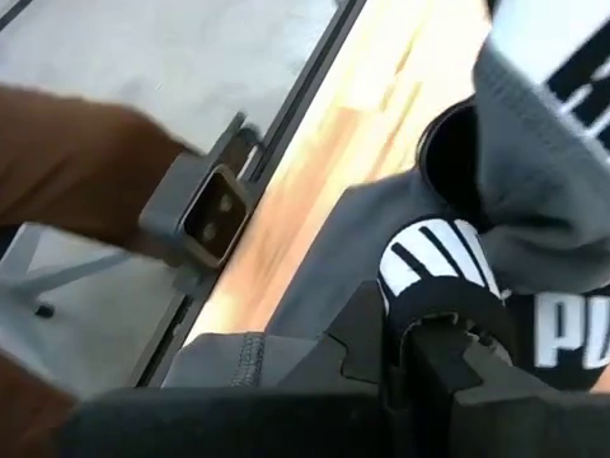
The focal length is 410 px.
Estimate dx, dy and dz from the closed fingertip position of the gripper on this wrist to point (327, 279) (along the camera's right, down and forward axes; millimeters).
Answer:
(-9, 8, 119)

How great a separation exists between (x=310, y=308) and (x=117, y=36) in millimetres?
1828

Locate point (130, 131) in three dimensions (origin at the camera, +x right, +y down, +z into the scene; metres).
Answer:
(-0.249, -0.140, 0.618)

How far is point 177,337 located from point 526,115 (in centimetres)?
20.9

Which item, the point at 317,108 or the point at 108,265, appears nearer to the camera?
the point at 317,108

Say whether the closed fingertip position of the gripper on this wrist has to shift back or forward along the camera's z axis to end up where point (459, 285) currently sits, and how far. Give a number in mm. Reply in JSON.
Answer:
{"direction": "back", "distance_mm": 22}

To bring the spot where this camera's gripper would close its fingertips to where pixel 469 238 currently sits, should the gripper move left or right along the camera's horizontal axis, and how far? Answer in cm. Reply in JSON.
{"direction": "right", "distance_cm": 2.1}

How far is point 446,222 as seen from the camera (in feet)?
0.357

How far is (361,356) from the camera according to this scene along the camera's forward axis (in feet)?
0.215

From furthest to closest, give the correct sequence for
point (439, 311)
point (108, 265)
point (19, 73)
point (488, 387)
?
point (19, 73) → point (108, 265) → point (439, 311) → point (488, 387)

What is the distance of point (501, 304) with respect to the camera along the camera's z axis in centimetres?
8.5

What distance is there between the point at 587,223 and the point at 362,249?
136 mm

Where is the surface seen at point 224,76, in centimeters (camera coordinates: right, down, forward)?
(-27.0, -51.7, 143.6)

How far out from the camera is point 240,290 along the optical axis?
239 millimetres

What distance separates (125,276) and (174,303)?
98.5cm

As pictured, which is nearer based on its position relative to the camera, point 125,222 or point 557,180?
point 557,180

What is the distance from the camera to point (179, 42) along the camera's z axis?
62.25 inches

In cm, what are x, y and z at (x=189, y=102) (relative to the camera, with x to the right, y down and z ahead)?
(-37.9, -42.2, 141.9)

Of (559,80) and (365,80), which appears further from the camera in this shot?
(365,80)

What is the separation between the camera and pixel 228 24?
1.562 metres

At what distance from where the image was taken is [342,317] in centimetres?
8.2

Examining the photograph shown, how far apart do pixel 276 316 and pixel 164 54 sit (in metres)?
1.590

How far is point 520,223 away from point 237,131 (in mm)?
178

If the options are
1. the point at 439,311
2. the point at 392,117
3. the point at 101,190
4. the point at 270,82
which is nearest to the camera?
the point at 439,311

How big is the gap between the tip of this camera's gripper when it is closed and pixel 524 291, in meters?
0.047

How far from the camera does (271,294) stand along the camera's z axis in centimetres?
23.4

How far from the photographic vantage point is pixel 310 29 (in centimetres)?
144.4
